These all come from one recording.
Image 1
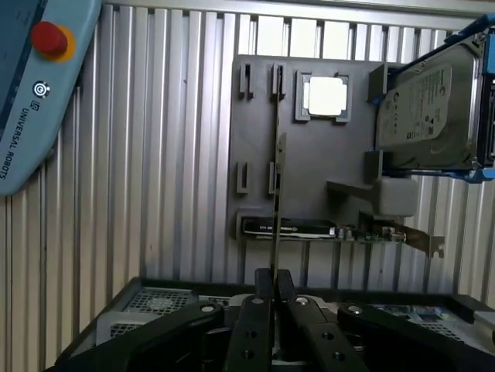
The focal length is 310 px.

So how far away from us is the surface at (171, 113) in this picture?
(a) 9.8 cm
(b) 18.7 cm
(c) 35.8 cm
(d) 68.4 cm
(c) 35.8 cm
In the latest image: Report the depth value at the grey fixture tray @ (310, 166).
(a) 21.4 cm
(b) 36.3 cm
(b) 36.3 cm
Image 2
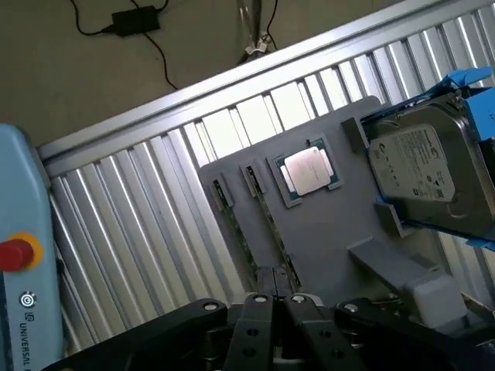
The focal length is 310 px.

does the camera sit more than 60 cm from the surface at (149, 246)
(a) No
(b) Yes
(a) No
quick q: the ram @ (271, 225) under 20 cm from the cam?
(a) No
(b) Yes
(a) No
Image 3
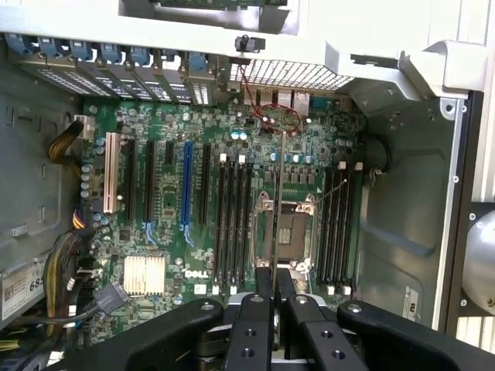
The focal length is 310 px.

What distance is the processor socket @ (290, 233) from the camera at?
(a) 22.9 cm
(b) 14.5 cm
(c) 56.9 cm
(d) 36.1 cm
(d) 36.1 cm
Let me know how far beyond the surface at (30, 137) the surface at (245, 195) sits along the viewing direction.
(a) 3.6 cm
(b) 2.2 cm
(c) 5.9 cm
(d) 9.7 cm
(d) 9.7 cm
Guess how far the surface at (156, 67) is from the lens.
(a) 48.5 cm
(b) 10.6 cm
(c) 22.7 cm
(c) 22.7 cm
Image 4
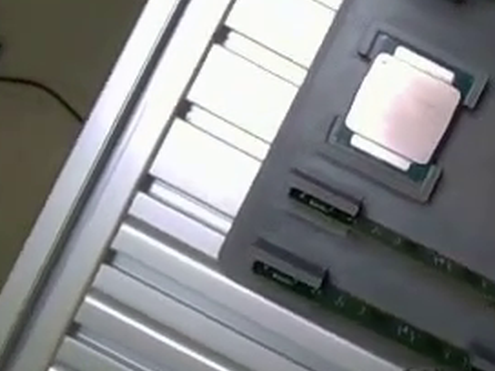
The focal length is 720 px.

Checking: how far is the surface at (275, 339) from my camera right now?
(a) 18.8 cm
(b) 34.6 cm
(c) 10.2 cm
(b) 34.6 cm
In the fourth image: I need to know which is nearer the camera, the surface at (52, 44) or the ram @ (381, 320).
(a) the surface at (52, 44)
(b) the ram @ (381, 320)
(b) the ram @ (381, 320)
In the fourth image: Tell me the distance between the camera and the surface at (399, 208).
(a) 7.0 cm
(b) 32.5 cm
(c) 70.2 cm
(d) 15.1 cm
(b) 32.5 cm
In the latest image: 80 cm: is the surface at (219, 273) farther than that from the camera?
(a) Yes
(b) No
(b) No
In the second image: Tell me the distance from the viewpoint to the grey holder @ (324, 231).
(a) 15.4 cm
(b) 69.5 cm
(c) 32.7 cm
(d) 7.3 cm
(c) 32.7 cm
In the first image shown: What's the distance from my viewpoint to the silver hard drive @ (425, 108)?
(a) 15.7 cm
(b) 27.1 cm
(b) 27.1 cm
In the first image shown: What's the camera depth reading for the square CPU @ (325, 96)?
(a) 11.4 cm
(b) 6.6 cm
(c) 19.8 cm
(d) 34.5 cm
(d) 34.5 cm
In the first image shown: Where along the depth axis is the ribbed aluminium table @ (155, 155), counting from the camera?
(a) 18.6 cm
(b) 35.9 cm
(b) 35.9 cm
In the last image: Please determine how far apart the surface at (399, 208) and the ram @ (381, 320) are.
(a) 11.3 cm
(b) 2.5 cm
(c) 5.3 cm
(c) 5.3 cm
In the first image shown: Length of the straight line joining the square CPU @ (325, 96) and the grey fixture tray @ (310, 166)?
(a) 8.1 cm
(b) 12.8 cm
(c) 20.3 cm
(a) 8.1 cm
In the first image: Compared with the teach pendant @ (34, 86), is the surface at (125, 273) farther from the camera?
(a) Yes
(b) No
(a) Yes
